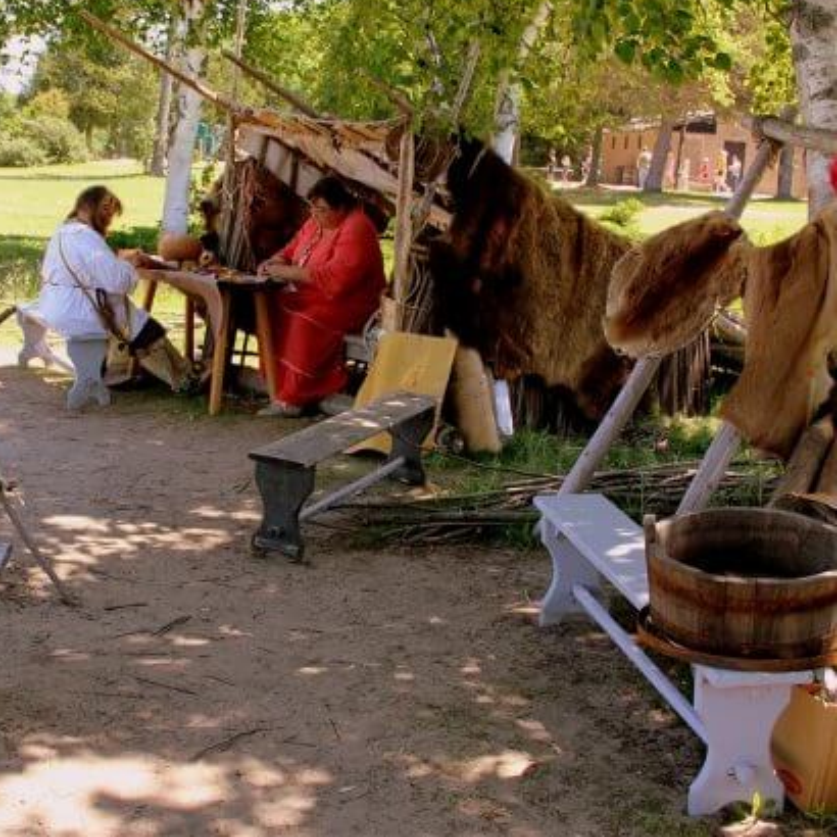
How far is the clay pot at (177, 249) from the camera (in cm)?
1013.3
